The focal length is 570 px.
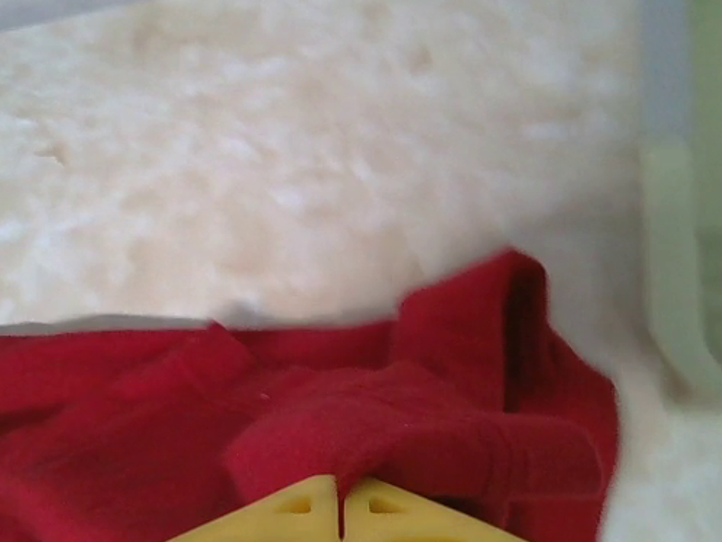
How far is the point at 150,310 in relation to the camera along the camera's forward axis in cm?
27.5

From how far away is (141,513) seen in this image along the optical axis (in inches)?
8.05

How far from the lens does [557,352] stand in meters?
0.205

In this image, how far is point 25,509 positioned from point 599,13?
32.7 cm

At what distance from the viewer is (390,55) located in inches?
11.48

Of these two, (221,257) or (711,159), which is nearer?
(711,159)

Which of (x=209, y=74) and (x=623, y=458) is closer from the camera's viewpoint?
(x=623, y=458)

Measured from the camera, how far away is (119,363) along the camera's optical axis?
0.260 meters

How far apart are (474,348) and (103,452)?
0.159 metres

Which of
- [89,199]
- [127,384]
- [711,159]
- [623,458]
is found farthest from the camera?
[89,199]

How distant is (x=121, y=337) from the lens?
10.47 inches

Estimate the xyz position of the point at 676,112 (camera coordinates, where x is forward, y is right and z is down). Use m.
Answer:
(0.148, 0.079, -0.040)

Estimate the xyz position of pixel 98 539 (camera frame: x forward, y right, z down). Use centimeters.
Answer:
(19.8, -9.5, 9.8)

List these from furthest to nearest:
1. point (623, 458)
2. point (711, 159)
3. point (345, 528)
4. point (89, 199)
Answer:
1. point (89, 199)
2. point (711, 159)
3. point (623, 458)
4. point (345, 528)

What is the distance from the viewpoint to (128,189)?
31.1cm

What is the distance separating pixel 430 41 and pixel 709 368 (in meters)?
0.214

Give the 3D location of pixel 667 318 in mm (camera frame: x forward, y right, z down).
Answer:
(131, 69, 11)

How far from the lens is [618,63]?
0.253m

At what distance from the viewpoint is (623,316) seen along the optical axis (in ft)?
0.697

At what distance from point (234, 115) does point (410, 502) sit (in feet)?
0.875

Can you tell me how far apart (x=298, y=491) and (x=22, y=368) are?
245 millimetres

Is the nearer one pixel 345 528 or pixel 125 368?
pixel 345 528

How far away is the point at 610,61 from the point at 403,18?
0.345ft
